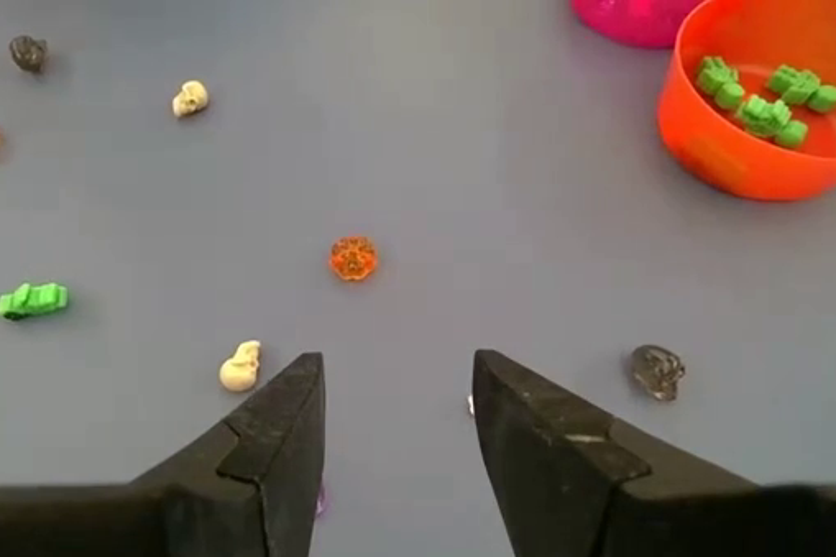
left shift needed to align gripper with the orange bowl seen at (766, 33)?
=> No
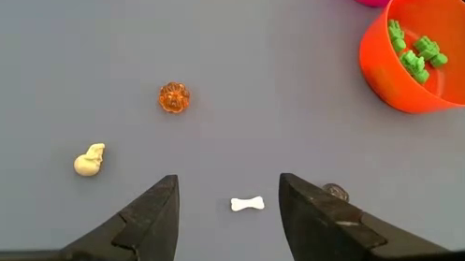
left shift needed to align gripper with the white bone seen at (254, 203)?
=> No
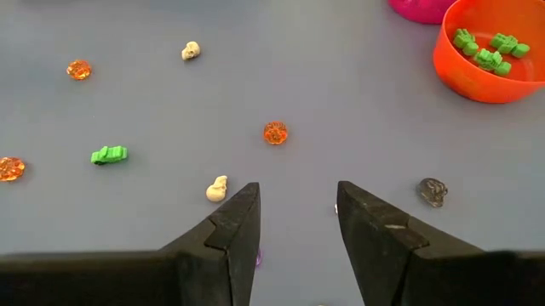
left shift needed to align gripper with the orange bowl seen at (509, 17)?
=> No
